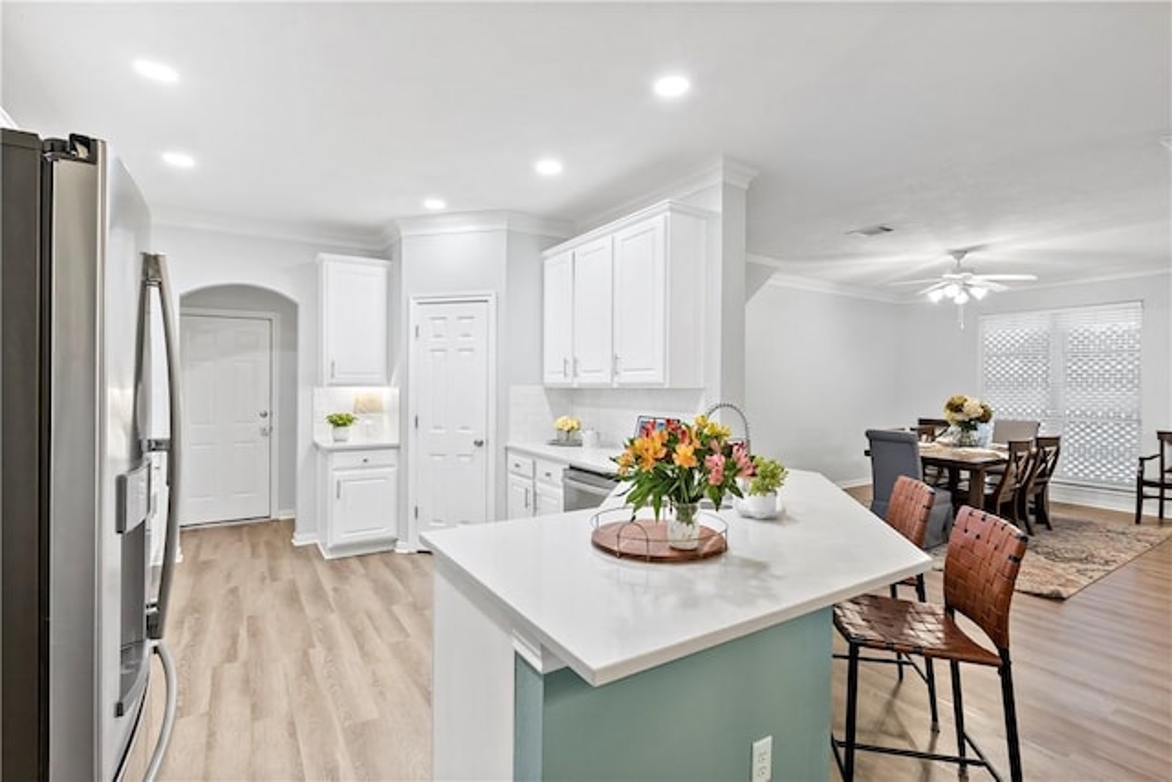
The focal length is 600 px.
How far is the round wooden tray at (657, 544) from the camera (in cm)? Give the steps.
Edges: (591, 536), (727, 547)
True size ≈ 37.8 cm
Size in the image = √((727 − 591)² + (547 − 536)²) = 136 px
Distance from the camera = focal length × true size ÷ size in the image = 600 × 37.8 ÷ 136 = 166.8 cm
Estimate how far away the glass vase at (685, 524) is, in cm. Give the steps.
Edges: (683, 503), (683, 551)
True size ≈ 12.8 cm
Size in the image = 551 − 503 = 48 px
Distance from the camera = focal length × true size ÷ size in the image = 600 × 12.8 ÷ 48 = 160.0 cm
